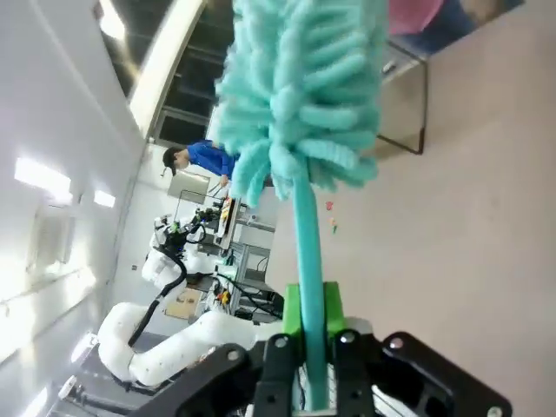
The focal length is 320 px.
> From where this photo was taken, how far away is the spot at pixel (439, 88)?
Around 1.6 ft.
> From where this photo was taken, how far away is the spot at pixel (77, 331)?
Around 12.6 ft.
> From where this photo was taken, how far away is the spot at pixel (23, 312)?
Around 6.9 ft.
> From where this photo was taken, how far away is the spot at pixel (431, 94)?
Around 1.6 ft.
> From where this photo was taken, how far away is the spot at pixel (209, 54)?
Around 17.7 ft.
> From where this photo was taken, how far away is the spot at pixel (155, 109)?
Around 16.9 ft.
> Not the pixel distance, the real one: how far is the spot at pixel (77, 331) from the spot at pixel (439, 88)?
Around 16.4 ft.
